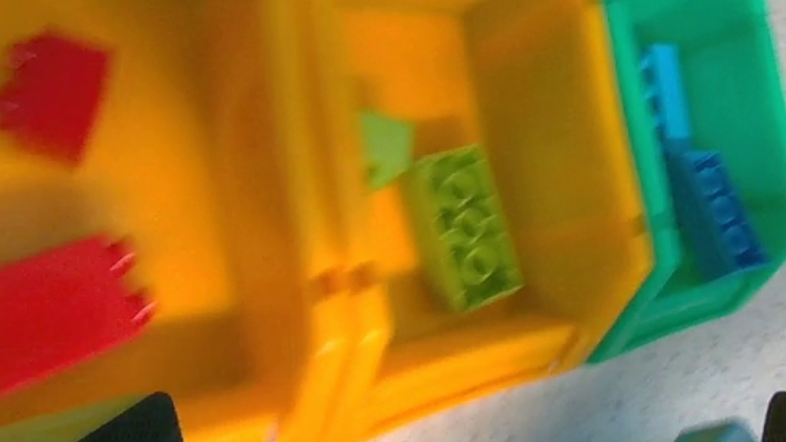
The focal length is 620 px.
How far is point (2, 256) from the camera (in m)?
0.182
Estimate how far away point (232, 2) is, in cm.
19.1
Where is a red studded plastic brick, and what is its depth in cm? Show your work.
Pixel: (44, 311)
Edge pixels: (37, 257), (77, 362)
Size in pixels = √((77 - 37)² + (362 - 257)²) = 112 px
Actual size ≈ 3.0 cm
Depth = focal length × actual size / size in pixels = 620 × 3.0 / 112 = 16.6 cm
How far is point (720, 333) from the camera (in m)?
0.368
